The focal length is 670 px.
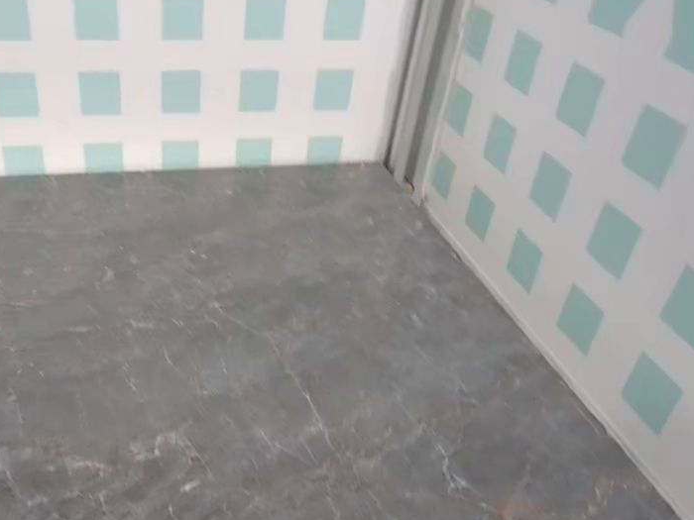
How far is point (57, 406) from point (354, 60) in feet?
1.183

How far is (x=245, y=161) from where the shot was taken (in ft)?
1.808

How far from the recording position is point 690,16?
0.358m

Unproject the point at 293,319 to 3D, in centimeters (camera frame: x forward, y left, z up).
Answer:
(36.0, 3.1, -3.1)

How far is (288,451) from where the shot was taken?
283mm

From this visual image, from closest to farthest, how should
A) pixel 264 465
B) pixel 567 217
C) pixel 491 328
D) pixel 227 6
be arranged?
pixel 264 465 → pixel 491 328 → pixel 567 217 → pixel 227 6

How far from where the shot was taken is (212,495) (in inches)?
10.01

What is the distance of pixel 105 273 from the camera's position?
36.4 centimetres

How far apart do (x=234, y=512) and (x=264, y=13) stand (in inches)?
14.22

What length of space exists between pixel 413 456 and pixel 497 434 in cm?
4.4

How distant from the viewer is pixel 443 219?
571 mm

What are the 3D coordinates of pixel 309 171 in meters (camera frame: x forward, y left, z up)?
(0.513, 0.033, 0.060)

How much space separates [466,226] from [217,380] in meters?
0.285

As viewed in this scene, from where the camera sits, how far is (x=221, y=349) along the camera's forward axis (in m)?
0.329

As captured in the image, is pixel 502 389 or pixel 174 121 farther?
pixel 174 121

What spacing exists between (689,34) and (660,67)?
19mm

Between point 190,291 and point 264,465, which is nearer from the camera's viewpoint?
point 264,465

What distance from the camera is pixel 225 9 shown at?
48.8 centimetres

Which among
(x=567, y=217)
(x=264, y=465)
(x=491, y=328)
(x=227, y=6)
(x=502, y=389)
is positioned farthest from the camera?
(x=227, y=6)

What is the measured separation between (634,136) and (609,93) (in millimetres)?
28

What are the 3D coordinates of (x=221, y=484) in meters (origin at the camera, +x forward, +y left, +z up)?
(0.260, 0.052, -0.086)

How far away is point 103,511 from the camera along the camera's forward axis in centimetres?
23.7

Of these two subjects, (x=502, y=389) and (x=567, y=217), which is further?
(x=567, y=217)
